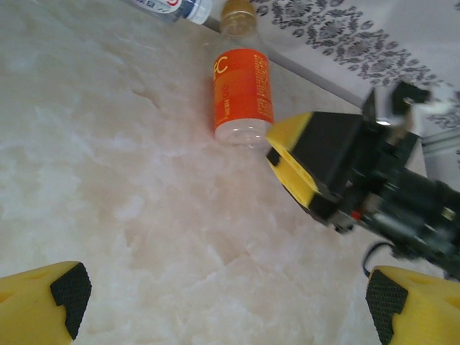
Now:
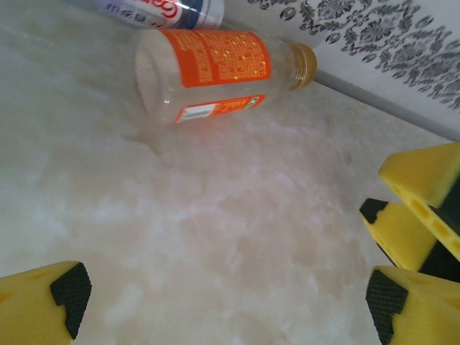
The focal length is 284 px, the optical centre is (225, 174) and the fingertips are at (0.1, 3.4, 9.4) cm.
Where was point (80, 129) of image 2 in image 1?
[102, 82]
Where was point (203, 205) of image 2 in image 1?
[190, 148]
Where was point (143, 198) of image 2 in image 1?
[145, 138]
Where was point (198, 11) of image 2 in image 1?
[193, 2]
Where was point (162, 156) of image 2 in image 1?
[161, 109]
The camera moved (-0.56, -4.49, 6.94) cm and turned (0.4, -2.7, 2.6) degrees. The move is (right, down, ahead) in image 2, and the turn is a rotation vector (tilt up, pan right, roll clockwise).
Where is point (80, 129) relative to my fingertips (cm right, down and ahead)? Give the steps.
In image 1: (102, 82)
Lens distortion: small
Without the rotation = (102, 82) rotated by (-0.4, 2.7, -2.6) degrees = (114, 91)
Shift in y = 91 - 129 = -38 px
Pixels from centre = 91 - 174 = -83 px
Depth = (focal length * move down - pixels from centre * move ahead) / shift = (284 * (-4.49) - (-83) * 6.94) / (-38) = (-1275.16 - (-576.02)) / (-38) = -699.14 / (-38) = 18.4 cm
Right of the camera = (x - centre x) * depth / focal length = (80 - 225) * 18.4 / 284 = -9.4 cm
Down from the camera = (y - centre y) * depth / focal length = (129 - 174) * 18.4 / 284 = -2.9 cm
From the fingertips = (right, down, depth) - fingertips = (-9.4, -2.9, 18.4) - (0.1, 3.4, 9.4) = (-9.5, -6.3, 9.0) cm
Is that point where the fingertips would close? no
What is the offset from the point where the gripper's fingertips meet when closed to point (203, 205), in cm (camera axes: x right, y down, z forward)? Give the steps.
In image 1: (190, 148)
Lens distortion: small
Without the rotation = (190, 148) rotated by (-0.4, 2.7, -2.6) degrees = (202, 151)
Shift in y = 151 - 205 = -54 px
Pixels from centre = 151 - 174 = -23 px
Depth = (focal length * move down - pixels from centre * move ahead) / shift = (284 * (-4.49) - (-23) * 6.94) / (-54) = (-1275.16 - (-159.62)) / (-54) = -1115.54 / (-54) = 20.7 cm
Right of the camera = (x - centre x) * depth / focal length = (203 - 225) * 20.7 / 284 = -1.6 cm
Down from the camera = (y - centre y) * depth / focal length = (205 - 174) * 20.7 / 284 = 2.3 cm
From the fingertips = (right, down, depth) - fingertips = (-1.6, 2.3, 20.7) - (0.1, 3.4, 9.4) = (-1.7, -1.1, 11.3) cm
Is that point where the fingertips would close? no
